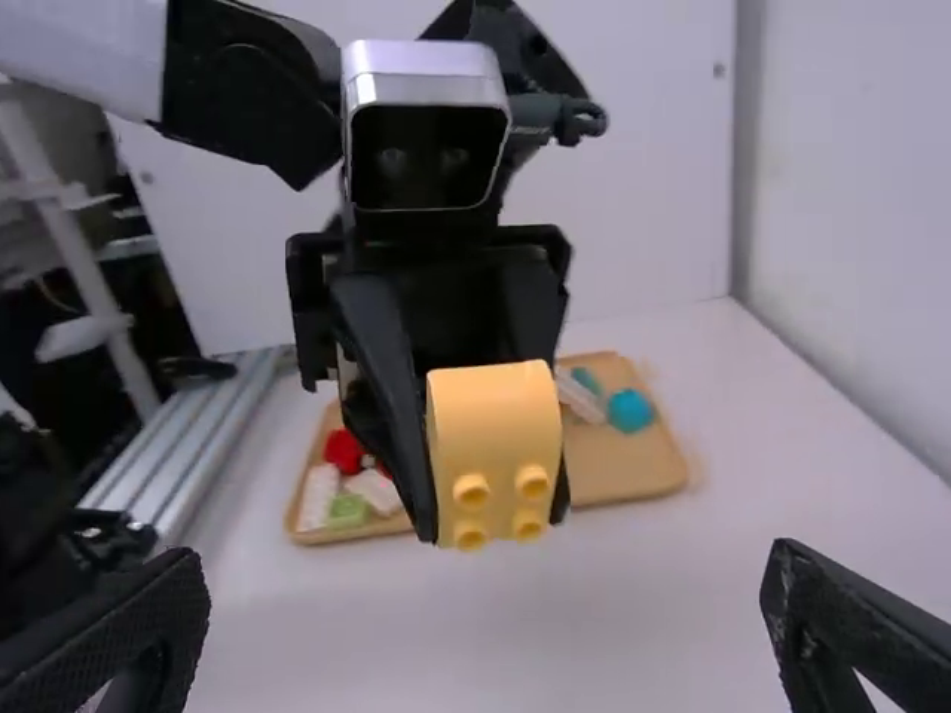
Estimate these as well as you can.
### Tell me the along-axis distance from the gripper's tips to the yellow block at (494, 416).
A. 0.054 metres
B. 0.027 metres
A.

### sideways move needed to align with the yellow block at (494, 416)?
Right: 0.003 metres.

